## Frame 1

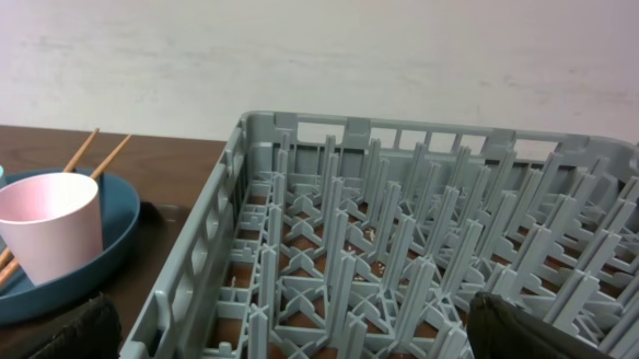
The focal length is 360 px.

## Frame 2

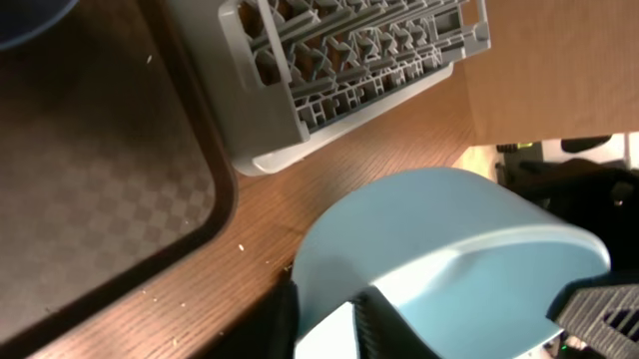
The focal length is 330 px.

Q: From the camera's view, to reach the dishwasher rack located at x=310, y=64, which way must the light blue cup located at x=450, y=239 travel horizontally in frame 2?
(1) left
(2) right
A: 1
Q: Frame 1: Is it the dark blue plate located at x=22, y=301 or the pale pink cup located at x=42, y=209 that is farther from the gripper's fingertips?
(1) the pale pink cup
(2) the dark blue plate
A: 1
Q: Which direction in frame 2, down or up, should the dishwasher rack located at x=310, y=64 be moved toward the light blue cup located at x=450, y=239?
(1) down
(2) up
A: 1
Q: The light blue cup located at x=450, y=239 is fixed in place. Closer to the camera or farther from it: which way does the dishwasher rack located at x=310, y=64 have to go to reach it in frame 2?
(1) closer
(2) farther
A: 1
